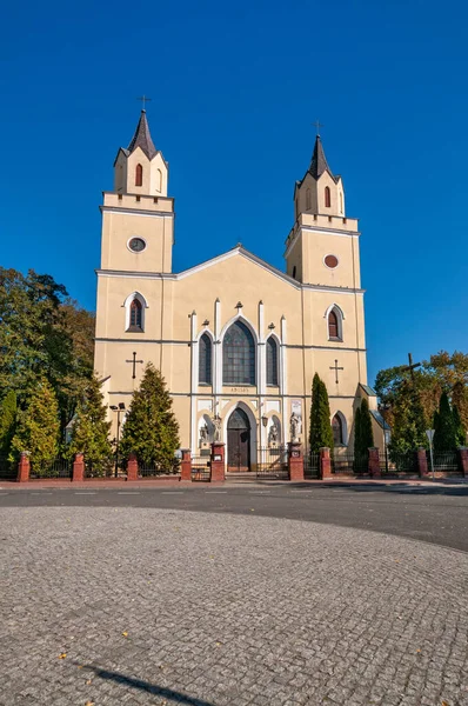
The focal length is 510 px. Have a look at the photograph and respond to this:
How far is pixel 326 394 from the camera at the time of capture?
1171 inches

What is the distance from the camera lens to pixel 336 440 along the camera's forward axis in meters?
30.4

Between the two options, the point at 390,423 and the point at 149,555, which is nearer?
the point at 149,555

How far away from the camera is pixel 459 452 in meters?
27.7

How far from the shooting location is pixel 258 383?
3025 centimetres

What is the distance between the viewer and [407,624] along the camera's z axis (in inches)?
183

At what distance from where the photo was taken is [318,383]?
29766 mm

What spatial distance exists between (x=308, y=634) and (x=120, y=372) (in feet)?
83.7

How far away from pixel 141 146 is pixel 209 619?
32.0 m

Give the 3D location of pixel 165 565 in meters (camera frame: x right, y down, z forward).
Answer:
(-0.93, 2.86, 6.85)

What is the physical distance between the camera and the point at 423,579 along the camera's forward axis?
611cm

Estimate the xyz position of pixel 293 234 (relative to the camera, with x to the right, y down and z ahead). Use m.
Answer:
(4.05, -8.05, 34.62)

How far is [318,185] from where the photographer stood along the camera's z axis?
3409 centimetres

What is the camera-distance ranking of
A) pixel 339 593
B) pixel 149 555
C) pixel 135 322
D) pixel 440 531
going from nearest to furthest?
pixel 339 593 < pixel 149 555 < pixel 440 531 < pixel 135 322

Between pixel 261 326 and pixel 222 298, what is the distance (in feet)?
9.60

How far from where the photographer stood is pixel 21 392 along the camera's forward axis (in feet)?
90.3

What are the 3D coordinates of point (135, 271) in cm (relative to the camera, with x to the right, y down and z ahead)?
(-584, -486, 3022)

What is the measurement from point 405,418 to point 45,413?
79.0 ft

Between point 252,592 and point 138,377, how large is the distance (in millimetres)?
23963

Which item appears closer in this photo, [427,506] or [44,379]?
[427,506]

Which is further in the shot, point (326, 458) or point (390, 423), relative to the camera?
point (390, 423)

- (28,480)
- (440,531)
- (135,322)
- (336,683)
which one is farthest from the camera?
(135,322)

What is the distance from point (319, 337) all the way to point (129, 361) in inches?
459
